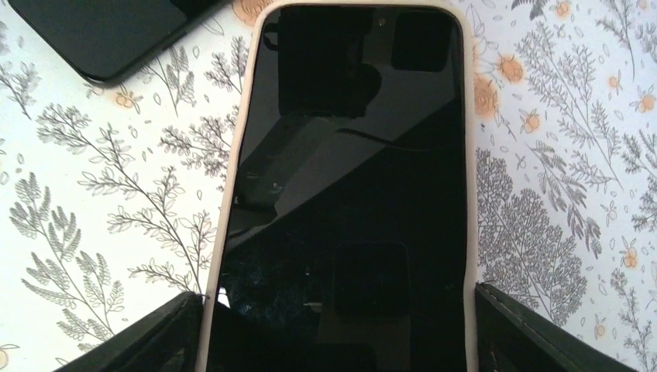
<question>Estimate, in the real 3D scene, the distance from the spot at pixel (622, 179) to the spot at pixel (240, 284). Tell me briefly.</question>
<answer>Best guess: 33.5 cm.</answer>
<question>Estimate, in the real 3D scene, the distance from the spot at pixel (617, 249) to the spot at pixel (517, 339). Tell me briefly.</question>
<answer>Best guess: 28.7 cm.</answer>
<question>Estimate, in the real 3D scene, the distance from the spot at pixel (573, 239) to the spot at pixel (77, 36). Tell me briefly.</question>
<answer>Best guess: 36.2 cm.</answer>
<question>Tell me which of the spot at pixel (240, 284) and the spot at pixel (517, 339) sits nearer to the lens. Tell me briefly.</question>
<answer>The spot at pixel (517, 339) sits closer.</answer>
<question>Quick one: depth of the spot at pixel (573, 239)? Tell me briefly.</question>
<answer>Roughly 26.2 cm.</answer>
<question>Could you estimate how far the spot at pixel (622, 179) is from the camera? Tell me briefly.</question>
<answer>28.0 cm.</answer>
<question>How far off is the spot at pixel (483, 87) from whoever took this picture? Tell me briefly.</question>
<answer>About 25.2 cm from the camera.</answer>
